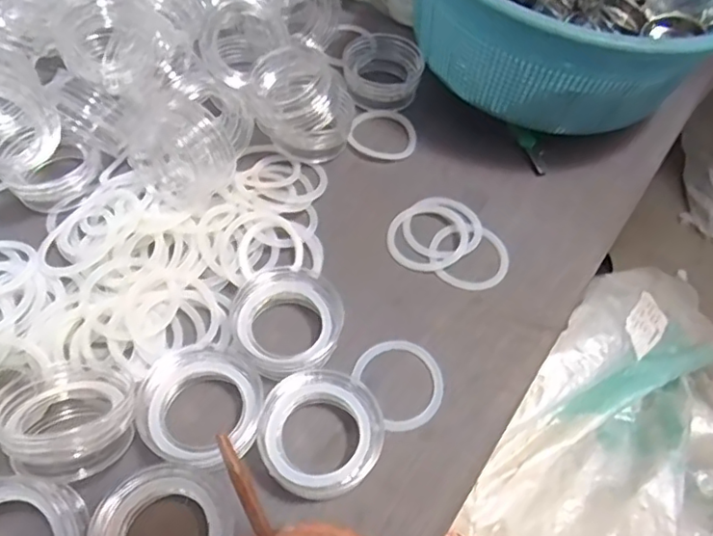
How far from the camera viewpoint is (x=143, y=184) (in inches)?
16.19

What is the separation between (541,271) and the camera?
1.406 feet

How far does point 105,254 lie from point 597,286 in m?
0.612

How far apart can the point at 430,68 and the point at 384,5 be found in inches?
4.53

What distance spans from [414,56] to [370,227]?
0.180 metres

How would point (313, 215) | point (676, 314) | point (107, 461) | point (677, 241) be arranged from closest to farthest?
point (107, 461) → point (313, 215) → point (676, 314) → point (677, 241)

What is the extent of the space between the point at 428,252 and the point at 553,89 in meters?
0.152

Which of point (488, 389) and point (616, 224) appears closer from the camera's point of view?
point (488, 389)

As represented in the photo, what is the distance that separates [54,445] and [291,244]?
190 mm

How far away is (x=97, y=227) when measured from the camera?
0.404 m

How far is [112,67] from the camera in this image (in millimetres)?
426

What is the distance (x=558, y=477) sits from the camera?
2.485 ft

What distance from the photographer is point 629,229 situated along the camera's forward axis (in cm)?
131.9

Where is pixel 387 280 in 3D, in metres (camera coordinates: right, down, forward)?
(0.022, 0.009, 0.413)

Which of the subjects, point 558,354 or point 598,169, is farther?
point 558,354

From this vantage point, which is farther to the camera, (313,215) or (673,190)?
(673,190)

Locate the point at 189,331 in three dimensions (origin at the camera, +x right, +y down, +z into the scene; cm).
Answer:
(-10.8, 4.1, 37.9)

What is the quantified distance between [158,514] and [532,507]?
54.8 cm

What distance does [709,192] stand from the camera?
53.25 inches

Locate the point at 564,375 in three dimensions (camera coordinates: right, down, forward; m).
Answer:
(0.255, 0.132, 0.719)

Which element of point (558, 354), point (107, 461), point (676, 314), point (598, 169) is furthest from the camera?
point (676, 314)

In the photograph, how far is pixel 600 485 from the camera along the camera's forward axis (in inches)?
29.48

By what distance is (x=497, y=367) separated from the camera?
1.259ft
